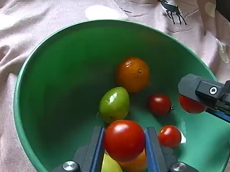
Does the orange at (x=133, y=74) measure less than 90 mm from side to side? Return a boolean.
true
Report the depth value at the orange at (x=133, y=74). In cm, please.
approximately 21.5 cm
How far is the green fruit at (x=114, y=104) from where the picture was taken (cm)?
approximately 19.0 cm
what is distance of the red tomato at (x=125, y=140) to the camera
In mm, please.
approximately 108 mm
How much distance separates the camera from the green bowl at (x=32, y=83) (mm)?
approximately 145 mm
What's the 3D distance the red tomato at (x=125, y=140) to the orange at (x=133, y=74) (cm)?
approximately 11.8 cm
